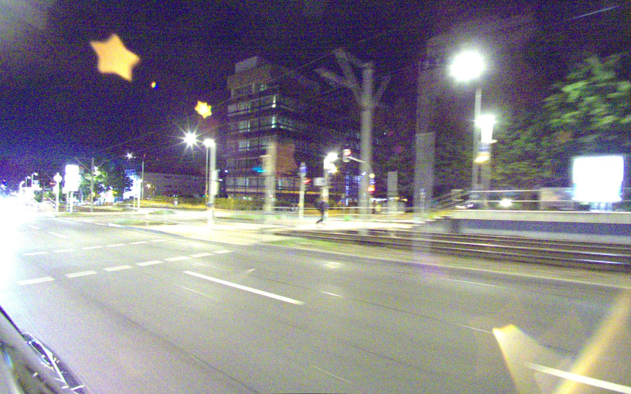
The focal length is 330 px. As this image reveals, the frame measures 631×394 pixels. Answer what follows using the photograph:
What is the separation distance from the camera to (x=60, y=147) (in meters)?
32.7

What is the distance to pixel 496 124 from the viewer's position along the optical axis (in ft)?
94.8

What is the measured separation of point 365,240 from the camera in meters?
12.4

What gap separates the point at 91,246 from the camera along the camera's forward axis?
10591 mm

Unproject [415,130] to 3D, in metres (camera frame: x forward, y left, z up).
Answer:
(48.79, -15.66, 9.48)

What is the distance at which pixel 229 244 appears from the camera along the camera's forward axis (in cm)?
1069

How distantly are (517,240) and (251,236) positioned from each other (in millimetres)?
10004

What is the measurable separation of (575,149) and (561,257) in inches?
951

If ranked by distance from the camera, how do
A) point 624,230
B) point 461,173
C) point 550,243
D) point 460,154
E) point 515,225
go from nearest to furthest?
point 550,243 < point 624,230 < point 515,225 < point 460,154 < point 461,173

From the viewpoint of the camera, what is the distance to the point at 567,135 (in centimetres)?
3001

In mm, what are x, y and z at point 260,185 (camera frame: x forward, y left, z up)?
(64767, 9878, 2080)

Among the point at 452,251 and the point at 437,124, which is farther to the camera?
the point at 437,124

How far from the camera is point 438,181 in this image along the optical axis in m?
46.6

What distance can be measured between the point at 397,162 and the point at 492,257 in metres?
30.3

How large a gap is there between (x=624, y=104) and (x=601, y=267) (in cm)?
1741

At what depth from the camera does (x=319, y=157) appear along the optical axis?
71.9 m

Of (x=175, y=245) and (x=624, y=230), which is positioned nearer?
(x=175, y=245)

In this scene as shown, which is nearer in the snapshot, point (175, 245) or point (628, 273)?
point (628, 273)

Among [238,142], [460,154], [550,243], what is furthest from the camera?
[238,142]

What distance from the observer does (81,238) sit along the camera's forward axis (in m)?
12.7

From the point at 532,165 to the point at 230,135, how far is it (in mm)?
56345

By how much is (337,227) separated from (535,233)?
9043 mm

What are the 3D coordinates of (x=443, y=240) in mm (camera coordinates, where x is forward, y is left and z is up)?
(12116, -4896, -1616)
